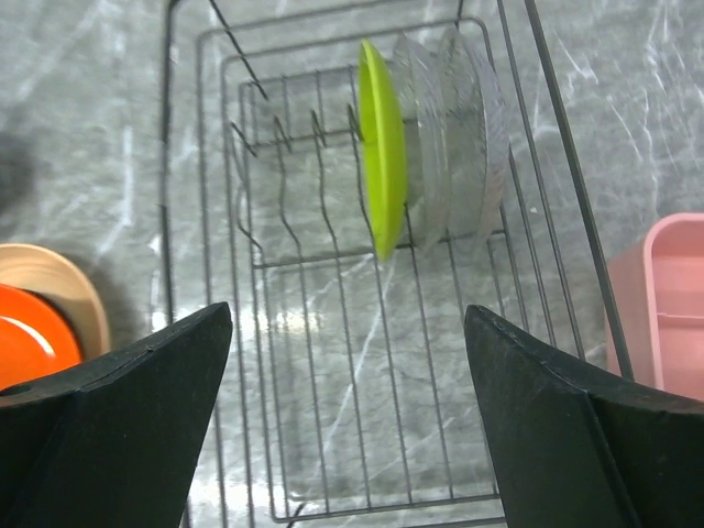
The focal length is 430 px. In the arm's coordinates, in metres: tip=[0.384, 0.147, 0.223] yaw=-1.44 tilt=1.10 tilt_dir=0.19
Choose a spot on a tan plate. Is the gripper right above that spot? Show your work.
Tan plate: pixel (33, 268)
Going straight down, the gripper lands at: (383, 341)
Error right in the picture ≈ -0.311 m
Error up in the picture ≈ 0.062 m
Picture right, in the arm's axes = (cos(yaw), sin(yaw)) = (cos(-1.44), sin(-1.44)) = (0.130, -0.991)
Picture up, in the arm's axes = (-sin(yaw), cos(yaw)) = (0.991, 0.130)
Move = error right × picture right + error up × picture up = -0.311 × (0.130, -0.991) + 0.062 × (0.991, 0.130) = (0.021, 0.316) m
Goal = tip + move = (0.384, 0.147) + (0.021, 0.316) = (0.405, 0.463) m
Distance to move = √(0.021² + 0.316²) = 0.317 m
Lined up (within 0.02 m)? 0.317 ≥ 0.02, so no
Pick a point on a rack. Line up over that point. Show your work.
Rack: pixel (345, 417)
Going straight down, the gripper lands at: (383, 341)
Error right in the picture ≈ -0.030 m
Error up in the picture ≈ -0.060 m
Picture right, in the arm's axes = (cos(yaw), sin(yaw)) = (cos(-1.44), sin(-1.44)) = (0.130, -0.991)
Picture up, in the arm's axes = (-sin(yaw), cos(yaw)) = (0.991, 0.130)
Move = error right × picture right + error up × picture up = -0.030 × (0.130, -0.991) + (-0.060) × (0.991, 0.130) = (-0.063, 0.022) m
Goal = tip + move = (0.384, 0.147) + (-0.063, 0.022) = (0.321, 0.169) m
Distance to move = √((-0.063)² + 0.022²) = 0.067 m
Lined up already (within 0.02 m)? 0.067 ≥ 0.02, so no
